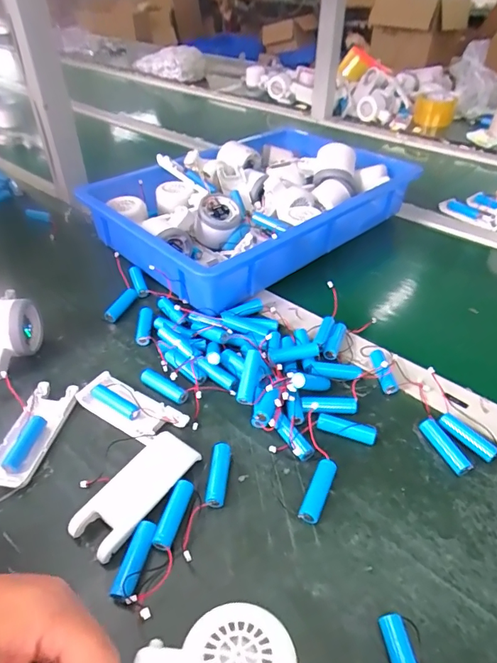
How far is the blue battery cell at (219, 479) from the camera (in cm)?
35.3
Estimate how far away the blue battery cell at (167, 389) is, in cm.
42.4
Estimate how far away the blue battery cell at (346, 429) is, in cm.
39.0
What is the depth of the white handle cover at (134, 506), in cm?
33.8
